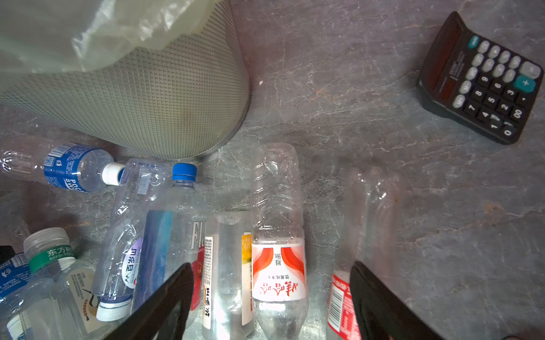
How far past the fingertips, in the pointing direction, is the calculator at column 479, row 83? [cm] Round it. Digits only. 21
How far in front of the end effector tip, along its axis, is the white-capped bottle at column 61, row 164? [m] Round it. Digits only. 0.16
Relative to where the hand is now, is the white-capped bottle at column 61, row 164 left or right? left
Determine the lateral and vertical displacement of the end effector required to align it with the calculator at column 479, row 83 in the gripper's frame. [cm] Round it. 27 right, 7 up
